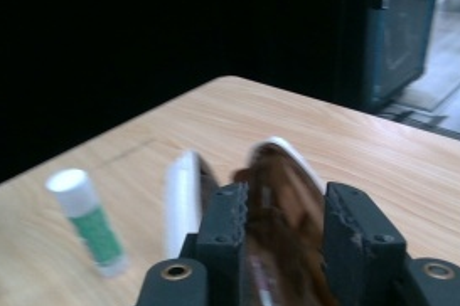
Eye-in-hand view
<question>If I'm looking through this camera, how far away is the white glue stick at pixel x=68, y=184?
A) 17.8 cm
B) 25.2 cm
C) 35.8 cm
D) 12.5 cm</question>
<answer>B</answer>
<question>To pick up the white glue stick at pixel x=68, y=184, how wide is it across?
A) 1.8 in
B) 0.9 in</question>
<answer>B</answer>
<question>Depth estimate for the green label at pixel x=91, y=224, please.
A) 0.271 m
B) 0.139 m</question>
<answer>A</answer>
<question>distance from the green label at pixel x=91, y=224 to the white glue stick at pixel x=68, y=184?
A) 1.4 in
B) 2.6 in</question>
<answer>A</answer>
